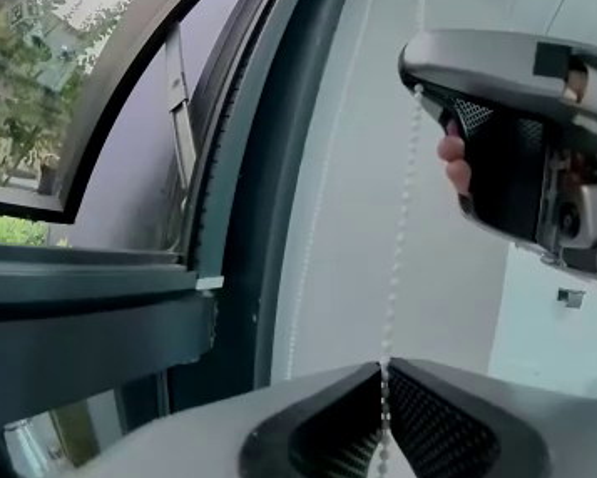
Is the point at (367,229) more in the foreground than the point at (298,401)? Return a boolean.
False
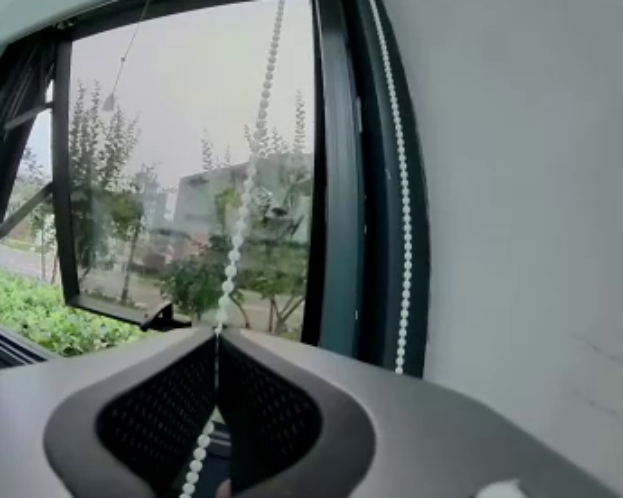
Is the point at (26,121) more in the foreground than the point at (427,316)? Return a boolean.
False
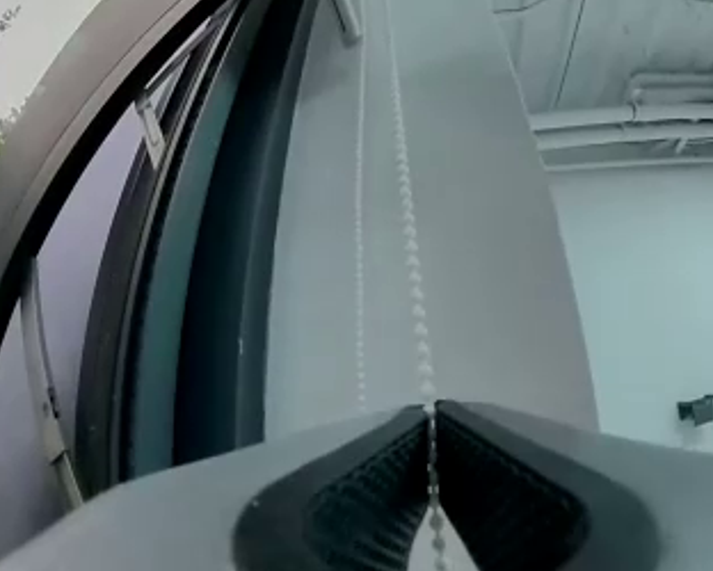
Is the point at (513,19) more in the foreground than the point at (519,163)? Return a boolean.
False
